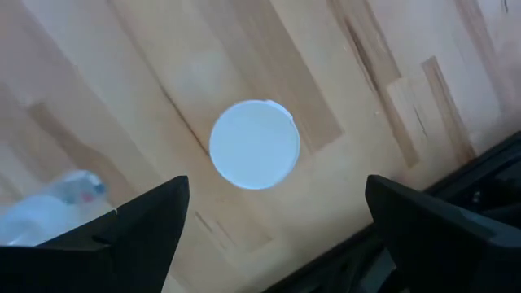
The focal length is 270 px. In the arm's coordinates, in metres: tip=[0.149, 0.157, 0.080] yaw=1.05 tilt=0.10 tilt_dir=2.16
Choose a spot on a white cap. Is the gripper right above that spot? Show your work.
White cap: at (254, 137)
Where the gripper would land: (275, 165)
Offset right in the image ≈ -0.012 m
Offset up in the image ≈ 0.014 m
Image right, in the arm's axes = (cos(yaw), sin(yaw)) = (cos(1.05), sin(1.05)) = (0.498, 0.867)
Image up, in the arm's axes = (-sin(yaw), cos(yaw)) = (-0.867, 0.498)
Move = offset right * image right + offset up * image up = -0.012 * (0.498, 0.867) + 0.014 * (-0.867, 0.498) = (-0.018, -0.003) m
New position = tip + move = (0.149, 0.157) + (-0.018, -0.003) = (0.131, 0.154) m
Distance to move = sqrt((-0.018)^2 + (-0.003)^2) = 0.018 m
Lined up (within 0.02 m)? 0.018 < 0.02, so yes
